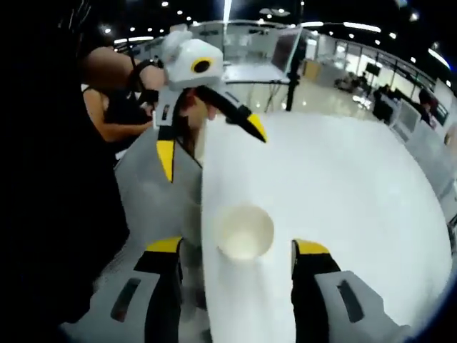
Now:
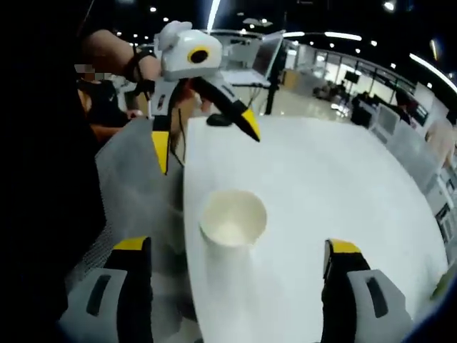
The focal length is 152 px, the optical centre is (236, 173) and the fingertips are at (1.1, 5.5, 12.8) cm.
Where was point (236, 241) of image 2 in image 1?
[245, 254]
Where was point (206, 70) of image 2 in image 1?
[209, 79]
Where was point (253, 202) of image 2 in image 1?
[260, 217]
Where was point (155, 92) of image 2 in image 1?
[159, 102]
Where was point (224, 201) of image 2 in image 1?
[234, 216]
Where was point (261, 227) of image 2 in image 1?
[269, 242]
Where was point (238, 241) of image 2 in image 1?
[248, 254]
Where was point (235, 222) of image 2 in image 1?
[244, 236]
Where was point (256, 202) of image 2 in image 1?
[264, 216]
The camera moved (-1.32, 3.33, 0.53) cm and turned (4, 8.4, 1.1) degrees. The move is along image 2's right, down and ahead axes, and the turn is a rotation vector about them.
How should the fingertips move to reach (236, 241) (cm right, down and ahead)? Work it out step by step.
In image 1: (245, 254)
Lens distortion: too large to triangulate
Estimated depth ≈ 13.9 cm
Right of the camera ≈ 0.0 cm
Down from the camera ≈ 6.6 cm
Offset = (right, down, depth) - fingertips = (0.0, 6.6, 13.9) - (1.1, 5.5, 12.8) = (-1.1, 1.1, 1.1) cm
Is that point where the fingertips would close? maybe
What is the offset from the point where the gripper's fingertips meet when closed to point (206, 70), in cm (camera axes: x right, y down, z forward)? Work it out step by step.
In image 1: (209, 79)
Lens distortion: too large to triangulate
Estimated depth ≈ 16.9 cm
Right of the camera ≈ -4.0 cm
Down from the camera ≈ -14.1 cm
Offset = (right, down, depth) - fingertips = (-4.0, -14.1, 16.9) - (1.1, 5.5, 12.8) = (-5.1, -19.6, 4.1) cm
Is that point where the fingertips would close? no
